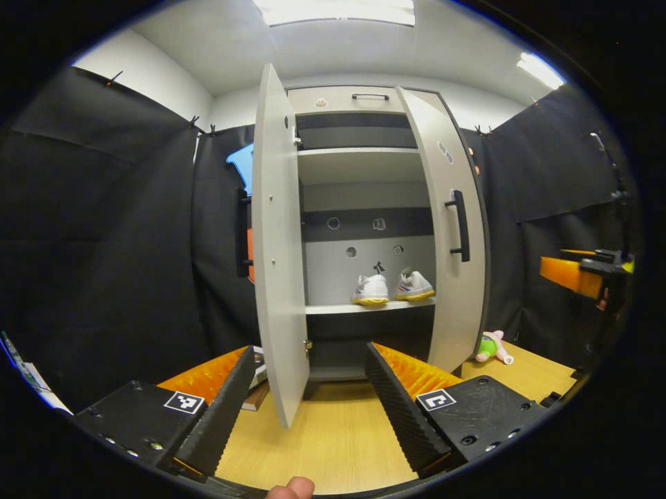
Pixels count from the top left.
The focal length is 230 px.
Query: I need to know: is the spot at (140, 169) nearer the camera than the spot at (226, 225) is? (yes/no)
Result: yes
Query: Estimate the distance from the camera to the spot at (504, 235).
Result: 93.4 cm
Query: How much distance lies between the spot at (402, 310) and the spot at (504, 235), point to point?
Result: 77.9 cm
Query: Distance of the spot at (227, 256) from the lens?
Result: 93.8 cm
Query: Depth estimate for the spot at (420, 351), please.
Result: 56.7 cm
Query: Is the spot at (402, 310) farther from the camera than the spot at (299, 375)? (yes/no)
Result: yes
